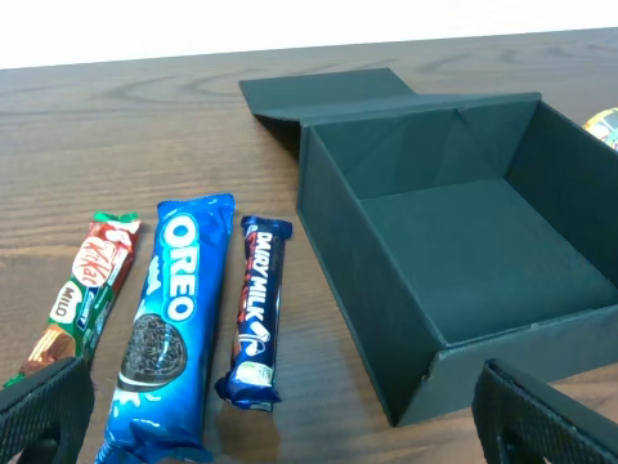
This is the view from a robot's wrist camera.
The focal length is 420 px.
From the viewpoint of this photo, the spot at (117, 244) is 28cm away.
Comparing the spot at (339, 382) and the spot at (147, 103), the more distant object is the spot at (147, 103).
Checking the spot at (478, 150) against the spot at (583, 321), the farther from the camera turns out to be the spot at (478, 150).
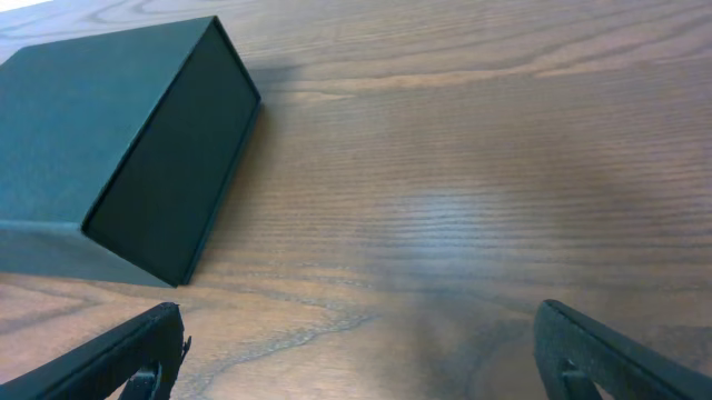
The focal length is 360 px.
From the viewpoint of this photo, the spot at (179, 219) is 23cm away.
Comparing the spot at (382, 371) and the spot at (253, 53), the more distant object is the spot at (253, 53).
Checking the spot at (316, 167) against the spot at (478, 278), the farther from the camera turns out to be the spot at (316, 167).
